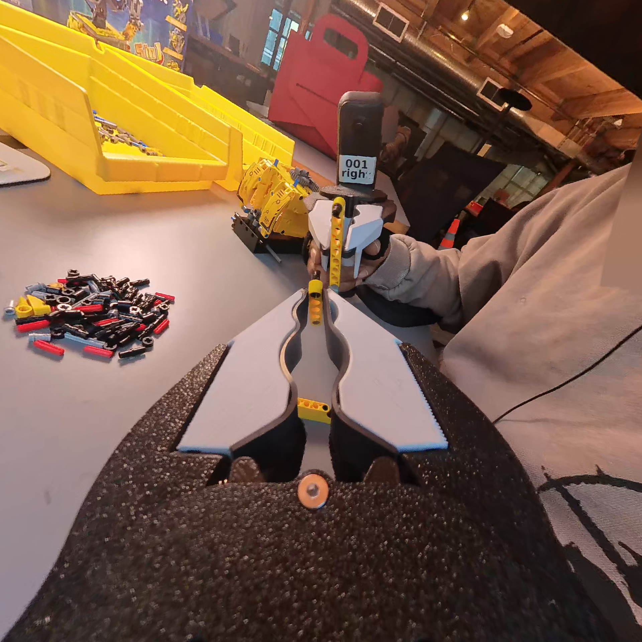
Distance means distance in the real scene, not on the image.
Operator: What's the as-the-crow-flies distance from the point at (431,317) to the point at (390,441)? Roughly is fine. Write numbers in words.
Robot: Forty-three centimetres
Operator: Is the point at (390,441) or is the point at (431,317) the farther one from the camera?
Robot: The point at (431,317)
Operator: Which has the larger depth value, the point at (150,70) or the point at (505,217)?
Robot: The point at (505,217)
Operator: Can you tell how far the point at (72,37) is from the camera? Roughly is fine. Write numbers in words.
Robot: Forty-one centimetres
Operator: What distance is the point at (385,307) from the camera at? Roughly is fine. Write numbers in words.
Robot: Forty centimetres
